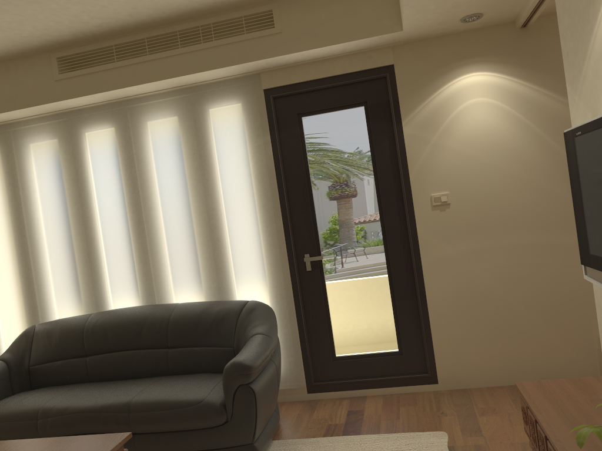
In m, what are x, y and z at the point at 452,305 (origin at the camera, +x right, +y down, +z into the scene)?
(1.13, 0.60, 3.87)

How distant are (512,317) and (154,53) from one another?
11.1 ft

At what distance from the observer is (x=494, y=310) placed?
12.5 feet

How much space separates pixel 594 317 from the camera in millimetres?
3693

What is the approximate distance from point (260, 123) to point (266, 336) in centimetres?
163

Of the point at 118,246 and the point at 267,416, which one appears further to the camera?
the point at 118,246

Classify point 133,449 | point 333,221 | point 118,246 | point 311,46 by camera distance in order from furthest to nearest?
point 118,246 → point 333,221 → point 311,46 → point 133,449

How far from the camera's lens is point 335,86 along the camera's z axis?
3.96m

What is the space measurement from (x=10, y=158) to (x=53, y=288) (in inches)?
46.2

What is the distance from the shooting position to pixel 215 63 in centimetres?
381

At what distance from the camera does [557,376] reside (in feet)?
12.3

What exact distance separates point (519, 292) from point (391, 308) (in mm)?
931

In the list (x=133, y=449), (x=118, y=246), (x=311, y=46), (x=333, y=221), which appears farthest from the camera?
(x=118, y=246)

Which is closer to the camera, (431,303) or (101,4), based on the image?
(101,4)

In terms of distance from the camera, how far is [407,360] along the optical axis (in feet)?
13.0

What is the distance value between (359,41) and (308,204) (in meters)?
1.24

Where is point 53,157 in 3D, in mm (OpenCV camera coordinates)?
(-2091, -579, 4409)

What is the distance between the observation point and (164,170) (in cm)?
423

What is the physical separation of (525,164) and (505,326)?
46.6 inches

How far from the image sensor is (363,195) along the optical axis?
4012mm

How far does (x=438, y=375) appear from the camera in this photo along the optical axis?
3914mm

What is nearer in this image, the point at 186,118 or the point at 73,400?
the point at 73,400

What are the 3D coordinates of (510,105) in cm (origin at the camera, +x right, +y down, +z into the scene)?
(150, -86, 373)
